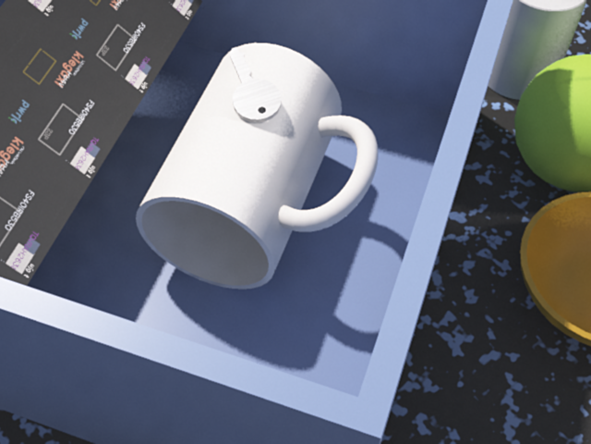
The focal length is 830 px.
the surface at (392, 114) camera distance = 19.4 inches
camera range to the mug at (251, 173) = 15.0 inches
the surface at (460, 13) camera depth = 17.1 inches
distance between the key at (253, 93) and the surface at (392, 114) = 4.9 inches
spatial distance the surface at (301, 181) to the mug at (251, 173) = 1.3 inches
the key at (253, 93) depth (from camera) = 15.6 inches
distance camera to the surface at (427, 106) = 19.5 inches
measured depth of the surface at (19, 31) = 15.3 inches
